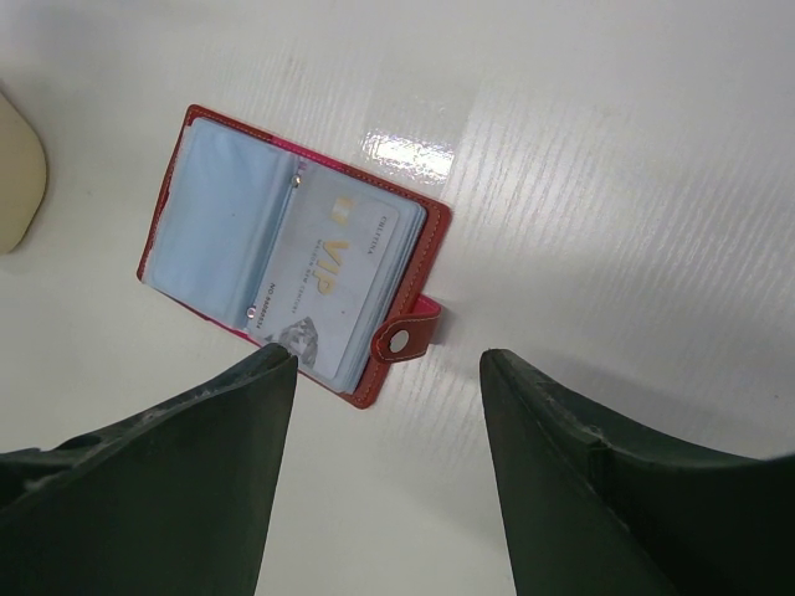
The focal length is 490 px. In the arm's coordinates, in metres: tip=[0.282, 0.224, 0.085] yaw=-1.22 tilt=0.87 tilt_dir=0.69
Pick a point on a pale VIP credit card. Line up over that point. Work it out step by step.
Pale VIP credit card: at (336, 232)
Spot straight below the gripper: (451, 326)
Gap right in the image ≈ -0.053 m
Gap up in the image ≈ 0.043 m
Image right, in the arm's axes = (cos(yaw), sin(yaw)) = (cos(-1.22), sin(-1.22)) = (0.344, -0.939)
Image up, in the arm's axes = (-sin(yaw), cos(yaw)) = (0.939, 0.344)
Move = gap right × image right + gap up × image up = -0.053 × (0.344, -0.939) + 0.043 × (0.939, 0.344) = (0.022, 0.065) m
New position = tip + move = (0.282, 0.224) + (0.022, 0.065) = (0.304, 0.289) m
Distance to move = √(0.022² + 0.065²) = 0.069 m
Lined up already (within 0.02 m)? 0.069 ≥ 0.02, so no
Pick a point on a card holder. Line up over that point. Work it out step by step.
Card holder: at (239, 185)
Spot straight below the gripper: (451, 326)
Gap right in the image ≈ -0.108 m
Gap up in the image ≈ 0.067 m
Image right, in the arm's axes = (cos(yaw), sin(yaw)) = (cos(-1.22), sin(-1.22)) = (0.344, -0.939)
Image up, in the arm's axes = (-sin(yaw), cos(yaw)) = (0.939, 0.344)
Move = gap right × image right + gap up × image up = -0.108 × (0.344, -0.939) + 0.067 × (0.939, 0.344) = (0.026, 0.124) m
New position = tip + move = (0.282, 0.224) + (0.026, 0.124) = (0.308, 0.348) m
Distance to move = √(0.026² + 0.124²) = 0.127 m
Lined up already (within 0.02 m)? 0.127 ≥ 0.02, so no
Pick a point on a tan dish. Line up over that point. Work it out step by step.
Tan dish: at (22, 167)
Spot straight below the gripper: (451, 326)
Gap right in the image ≈ -0.262 m
Gap up in the image ≈ 0.086 m
Image right, in the arm's axes = (cos(yaw), sin(yaw)) = (cos(-1.22), sin(-1.22)) = (0.344, -0.939)
Image up, in the arm's axes = (-sin(yaw), cos(yaw)) = (0.939, 0.344)
Move = gap right × image right + gap up × image up = -0.262 × (0.344, -0.939) + 0.086 × (0.939, 0.344) = (-0.009, 0.276) m
New position = tip + move = (0.282, 0.224) + (-0.009, 0.276) = (0.273, 0.500) m
Distance to move = √((-0.009)² + 0.276²) = 0.276 m
Lined up already (within 0.02 m)? 0.276 ≥ 0.02, so no
